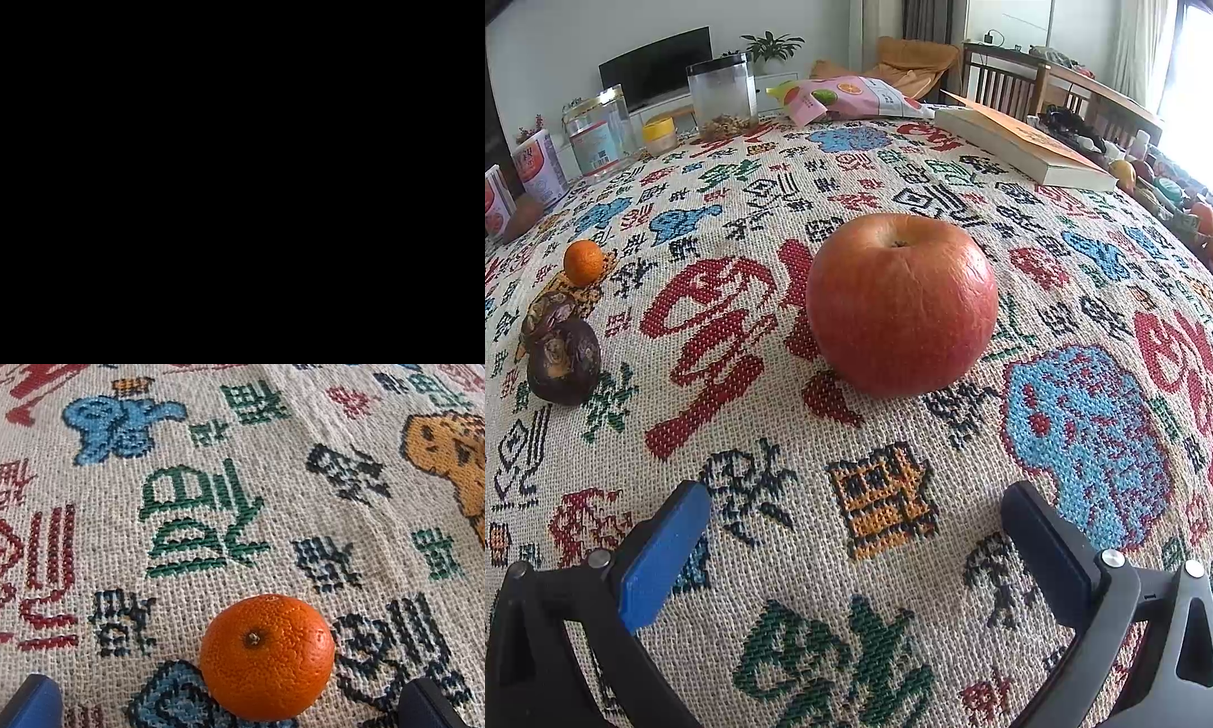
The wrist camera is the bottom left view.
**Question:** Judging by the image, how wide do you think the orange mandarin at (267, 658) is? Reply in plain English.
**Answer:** I'd put it at 3.3 centimeters.

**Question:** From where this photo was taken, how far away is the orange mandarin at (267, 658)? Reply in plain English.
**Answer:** Roughly 9.6 centimeters.

